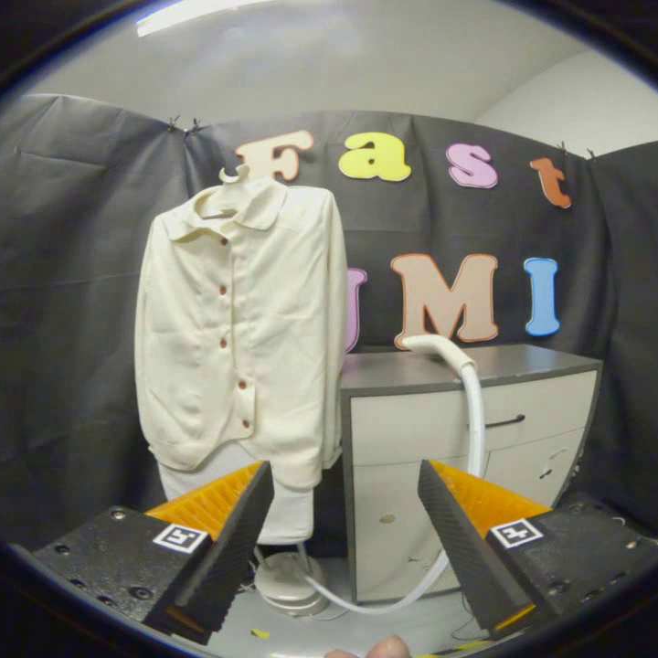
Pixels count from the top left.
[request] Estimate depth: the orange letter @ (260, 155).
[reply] It's 786 mm away.
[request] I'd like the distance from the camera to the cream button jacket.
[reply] Estimated at 484 mm.
